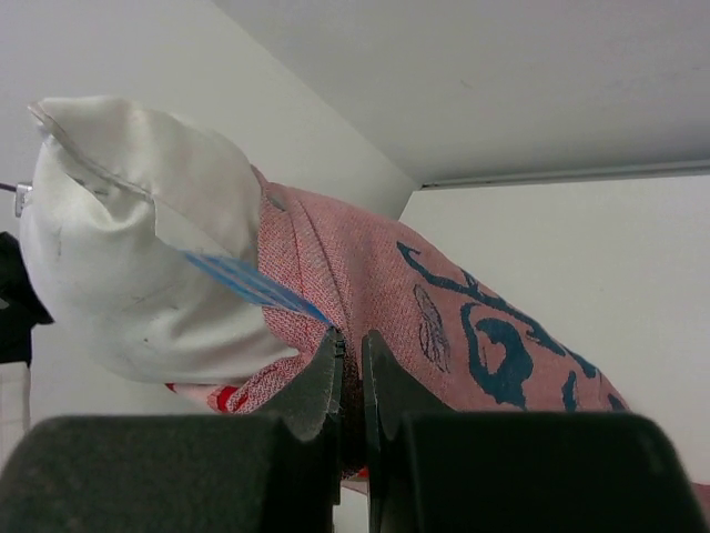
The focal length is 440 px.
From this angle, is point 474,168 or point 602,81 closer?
point 602,81

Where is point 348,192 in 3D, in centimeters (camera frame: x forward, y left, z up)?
(107.0, 2.8, 18.8)

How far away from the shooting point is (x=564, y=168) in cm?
75.3

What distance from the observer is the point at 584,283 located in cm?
61.3

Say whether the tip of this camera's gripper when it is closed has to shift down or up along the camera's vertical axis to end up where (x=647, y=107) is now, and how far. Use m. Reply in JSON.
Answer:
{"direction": "up", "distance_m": 0.229}

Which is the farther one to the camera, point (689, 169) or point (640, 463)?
point (689, 169)

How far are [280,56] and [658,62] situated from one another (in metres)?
0.68

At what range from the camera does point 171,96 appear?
82.2 cm

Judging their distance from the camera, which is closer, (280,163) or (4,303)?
(4,303)

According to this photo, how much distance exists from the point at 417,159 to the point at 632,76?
21.01 inches

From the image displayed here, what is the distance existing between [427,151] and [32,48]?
0.73m

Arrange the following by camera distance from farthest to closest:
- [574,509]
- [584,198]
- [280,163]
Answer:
[280,163]
[584,198]
[574,509]

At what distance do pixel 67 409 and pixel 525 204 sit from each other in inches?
35.60

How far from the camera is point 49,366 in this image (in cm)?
75.8

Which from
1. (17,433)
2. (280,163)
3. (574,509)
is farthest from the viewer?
(280,163)

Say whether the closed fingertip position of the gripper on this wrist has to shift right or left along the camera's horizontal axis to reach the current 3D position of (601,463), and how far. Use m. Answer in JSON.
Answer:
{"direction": "right", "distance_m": 0.020}

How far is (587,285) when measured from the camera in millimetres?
609

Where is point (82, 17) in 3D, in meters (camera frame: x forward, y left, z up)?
(0.724, 0.466, 0.423)

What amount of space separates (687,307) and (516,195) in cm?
35.8

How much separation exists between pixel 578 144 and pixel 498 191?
0.18 m

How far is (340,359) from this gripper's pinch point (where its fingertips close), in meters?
0.04

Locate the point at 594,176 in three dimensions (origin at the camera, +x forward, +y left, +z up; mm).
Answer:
(717, -387, 155)

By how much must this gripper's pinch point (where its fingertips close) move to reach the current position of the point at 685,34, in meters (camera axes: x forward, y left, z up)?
(0.298, -0.337, 0.265)

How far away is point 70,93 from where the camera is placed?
2.402ft

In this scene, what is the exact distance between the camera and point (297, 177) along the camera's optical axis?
0.99 meters

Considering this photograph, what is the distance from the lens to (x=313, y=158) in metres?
1.00

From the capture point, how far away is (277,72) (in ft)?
3.04
